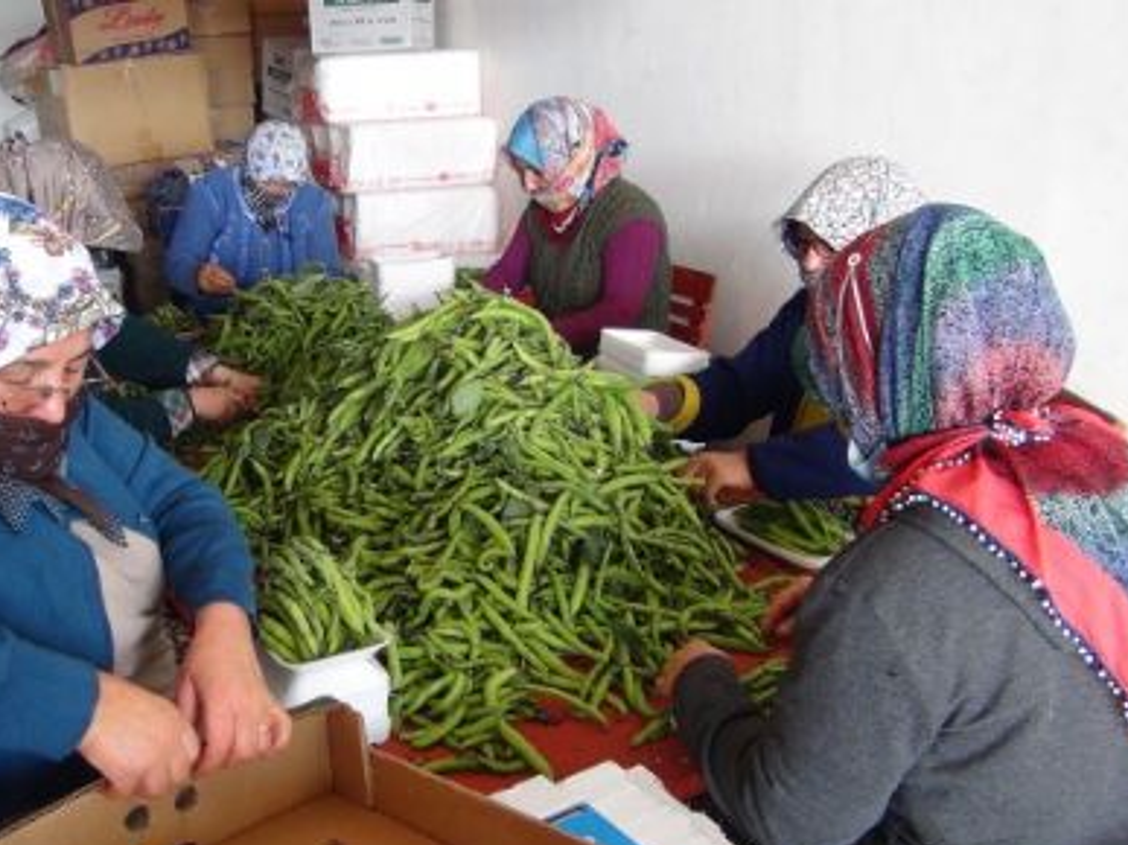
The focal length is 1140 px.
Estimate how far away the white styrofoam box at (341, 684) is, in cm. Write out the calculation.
Edges: (268, 682), (391, 682)
Physical span ≈ 16.3 cm
Span in pixels = 391 − 268 = 123 px
Distance from the camera = focal length × physical span ÷ span in pixels = 1140 × 16.3 ÷ 123 = 151.1 cm
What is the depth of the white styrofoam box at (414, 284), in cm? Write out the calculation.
Edges: (362, 271), (456, 271)
Physical span ≈ 33.9 cm
Span in pixels = 456 − 362 = 94 px
Distance from the camera = focal length × physical span ÷ span in pixels = 1140 × 33.9 ÷ 94 = 411.1 cm
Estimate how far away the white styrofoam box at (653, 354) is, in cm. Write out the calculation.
Edges: (598, 344), (707, 366)
Physical span ≈ 25.7 cm
Span in pixels = √((707 − 598)² + (366 − 344)²) = 111 px
Distance from the camera = focal length × physical span ÷ span in pixels = 1140 × 25.7 ÷ 111 = 263.9 cm
